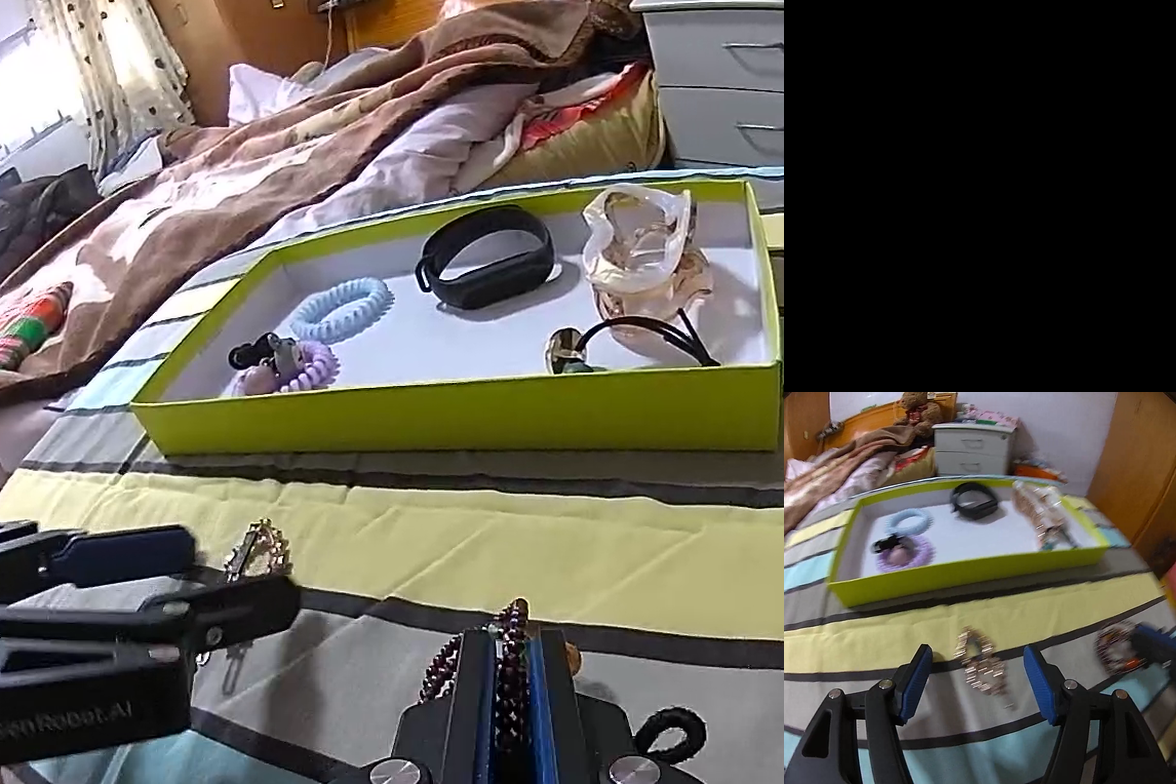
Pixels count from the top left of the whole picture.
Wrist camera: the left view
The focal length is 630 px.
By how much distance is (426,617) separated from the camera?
17.2 cm

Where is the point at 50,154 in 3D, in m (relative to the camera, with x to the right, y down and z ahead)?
(-1.538, -1.086, 2.367)

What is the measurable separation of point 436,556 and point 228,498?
0.108 meters

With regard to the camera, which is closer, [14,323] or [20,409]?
[20,409]

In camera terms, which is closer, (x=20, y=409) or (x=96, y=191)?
(x=20, y=409)

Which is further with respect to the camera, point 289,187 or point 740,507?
point 289,187

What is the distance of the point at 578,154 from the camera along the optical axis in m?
0.926

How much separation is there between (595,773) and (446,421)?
15.0 centimetres

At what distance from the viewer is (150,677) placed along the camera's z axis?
11.5cm

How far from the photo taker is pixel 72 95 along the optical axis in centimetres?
232.4

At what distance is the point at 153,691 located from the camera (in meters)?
0.114

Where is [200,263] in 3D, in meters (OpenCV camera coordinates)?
(-0.234, -0.158, 0.735)

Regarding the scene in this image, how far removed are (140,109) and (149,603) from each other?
9.590 feet

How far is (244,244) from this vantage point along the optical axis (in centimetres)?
74.8

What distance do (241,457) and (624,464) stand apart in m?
0.166

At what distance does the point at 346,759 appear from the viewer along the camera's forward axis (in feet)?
0.478

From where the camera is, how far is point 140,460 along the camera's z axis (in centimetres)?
31.5
